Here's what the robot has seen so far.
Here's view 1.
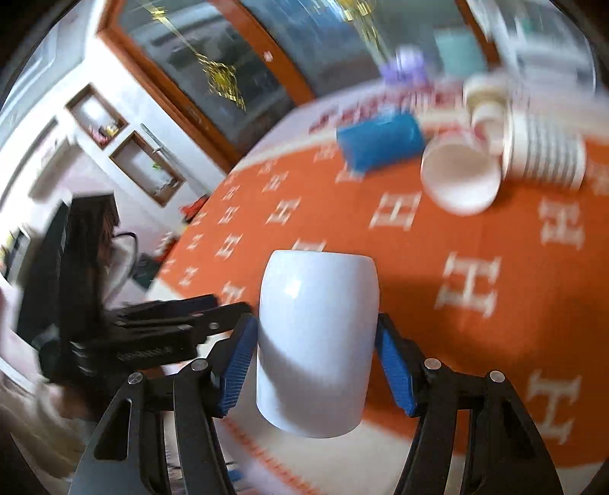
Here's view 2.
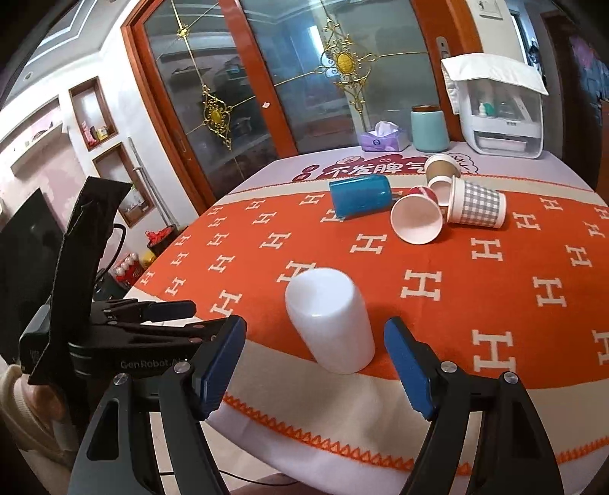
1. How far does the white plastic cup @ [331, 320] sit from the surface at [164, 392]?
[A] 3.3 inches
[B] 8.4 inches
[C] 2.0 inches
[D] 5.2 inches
D
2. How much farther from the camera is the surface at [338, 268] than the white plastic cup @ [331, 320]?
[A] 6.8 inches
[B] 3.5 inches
A
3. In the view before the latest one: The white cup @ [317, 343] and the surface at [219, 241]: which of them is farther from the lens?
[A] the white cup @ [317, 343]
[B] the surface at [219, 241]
B
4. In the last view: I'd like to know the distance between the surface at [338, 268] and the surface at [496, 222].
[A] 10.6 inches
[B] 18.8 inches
A
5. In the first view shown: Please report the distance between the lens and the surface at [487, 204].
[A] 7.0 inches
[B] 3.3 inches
A
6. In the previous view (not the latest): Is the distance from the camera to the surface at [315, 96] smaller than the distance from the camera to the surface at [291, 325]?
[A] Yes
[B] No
B
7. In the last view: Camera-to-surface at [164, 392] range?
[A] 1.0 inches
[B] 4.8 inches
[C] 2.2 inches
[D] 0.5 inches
C
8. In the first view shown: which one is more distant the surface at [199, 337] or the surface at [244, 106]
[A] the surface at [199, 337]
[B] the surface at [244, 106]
B
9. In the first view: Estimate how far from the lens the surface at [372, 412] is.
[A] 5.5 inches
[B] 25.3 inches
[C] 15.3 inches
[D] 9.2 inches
A
